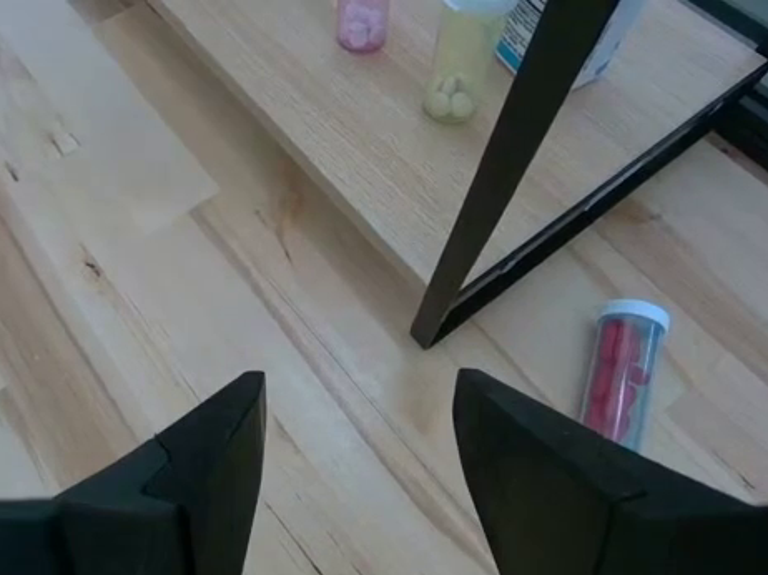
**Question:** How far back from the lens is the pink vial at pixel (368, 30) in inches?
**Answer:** 9.5

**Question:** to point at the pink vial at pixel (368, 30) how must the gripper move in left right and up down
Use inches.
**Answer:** 0.6 to the right; 3.4 up

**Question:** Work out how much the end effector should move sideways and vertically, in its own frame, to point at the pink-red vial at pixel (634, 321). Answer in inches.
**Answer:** 4.8 to the right; 1.1 down

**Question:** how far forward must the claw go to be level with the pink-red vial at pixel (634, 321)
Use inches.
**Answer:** 4.2

